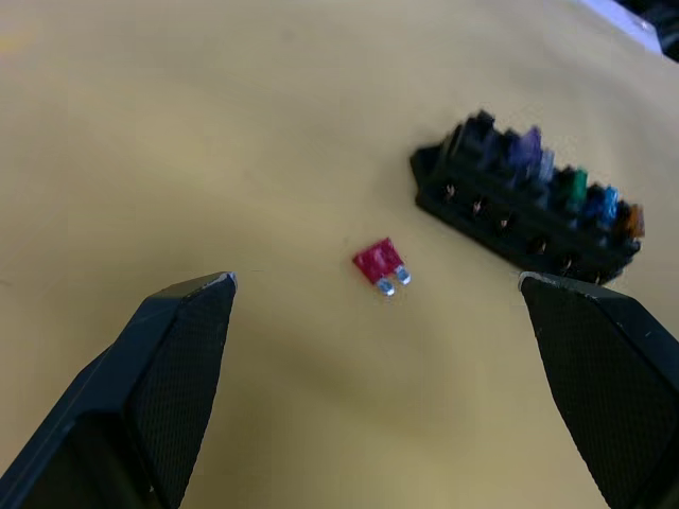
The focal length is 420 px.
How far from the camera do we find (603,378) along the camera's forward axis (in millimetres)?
71

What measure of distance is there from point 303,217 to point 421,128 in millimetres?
98

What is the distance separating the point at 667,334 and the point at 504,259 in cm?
12.5

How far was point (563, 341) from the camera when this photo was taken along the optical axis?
0.084 m

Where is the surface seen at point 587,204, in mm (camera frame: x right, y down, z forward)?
(111, -22, 184)

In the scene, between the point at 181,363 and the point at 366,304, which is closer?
the point at 181,363

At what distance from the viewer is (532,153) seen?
0.181m

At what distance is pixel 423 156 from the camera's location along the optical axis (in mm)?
197

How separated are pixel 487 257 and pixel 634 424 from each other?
0.126 meters

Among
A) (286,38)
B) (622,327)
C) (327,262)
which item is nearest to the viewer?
(622,327)

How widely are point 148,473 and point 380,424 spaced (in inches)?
2.98

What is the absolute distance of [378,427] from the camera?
0.121 meters

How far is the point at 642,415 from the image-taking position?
0.203 feet

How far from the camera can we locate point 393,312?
15.1 centimetres

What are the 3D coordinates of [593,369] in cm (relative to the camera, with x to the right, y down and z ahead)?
(4.6, 2.1, 7.4)

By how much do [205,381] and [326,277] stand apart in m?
0.075

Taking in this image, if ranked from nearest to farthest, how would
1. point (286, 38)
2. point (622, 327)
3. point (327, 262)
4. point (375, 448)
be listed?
1. point (622, 327)
2. point (375, 448)
3. point (327, 262)
4. point (286, 38)

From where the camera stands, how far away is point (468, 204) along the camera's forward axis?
0.184m

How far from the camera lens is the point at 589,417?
2.95 inches

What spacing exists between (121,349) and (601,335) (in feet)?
0.257

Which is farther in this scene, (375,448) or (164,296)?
(375,448)

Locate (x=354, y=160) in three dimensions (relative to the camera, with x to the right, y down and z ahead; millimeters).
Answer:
(7, -43, 192)
